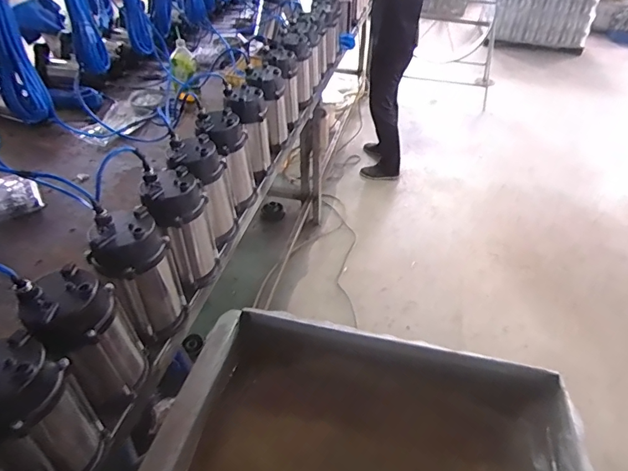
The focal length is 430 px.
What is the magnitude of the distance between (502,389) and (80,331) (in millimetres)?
808

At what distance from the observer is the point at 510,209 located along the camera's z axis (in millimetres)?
2439

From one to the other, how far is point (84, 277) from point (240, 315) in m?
0.349

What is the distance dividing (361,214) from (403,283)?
0.559 m

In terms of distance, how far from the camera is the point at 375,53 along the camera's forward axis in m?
2.364

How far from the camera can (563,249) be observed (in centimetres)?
216.5

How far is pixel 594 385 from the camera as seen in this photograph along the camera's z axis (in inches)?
65.32

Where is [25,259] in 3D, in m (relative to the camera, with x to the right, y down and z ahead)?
(-0.688, 0.058, 1.105)

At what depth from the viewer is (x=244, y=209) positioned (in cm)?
122.4

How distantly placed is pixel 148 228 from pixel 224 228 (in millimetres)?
328

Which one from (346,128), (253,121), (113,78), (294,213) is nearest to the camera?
(253,121)

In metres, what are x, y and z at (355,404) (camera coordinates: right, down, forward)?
(0.095, 0.383, 0.978)

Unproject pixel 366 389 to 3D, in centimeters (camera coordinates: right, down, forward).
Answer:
(12.2, 35.0, 98.3)

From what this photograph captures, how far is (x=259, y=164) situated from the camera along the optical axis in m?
1.303

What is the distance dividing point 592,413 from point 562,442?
103.8 centimetres

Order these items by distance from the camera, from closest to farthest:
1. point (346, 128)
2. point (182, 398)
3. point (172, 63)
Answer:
point (182, 398)
point (172, 63)
point (346, 128)

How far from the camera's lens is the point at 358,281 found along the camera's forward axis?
2.072m

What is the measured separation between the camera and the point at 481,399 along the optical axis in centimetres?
92.0

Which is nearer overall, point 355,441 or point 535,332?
point 355,441

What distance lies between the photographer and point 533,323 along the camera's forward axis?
1.847m

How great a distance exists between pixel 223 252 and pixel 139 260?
14.49 inches

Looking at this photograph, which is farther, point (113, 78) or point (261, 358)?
point (113, 78)

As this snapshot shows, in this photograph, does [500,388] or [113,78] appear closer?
[500,388]
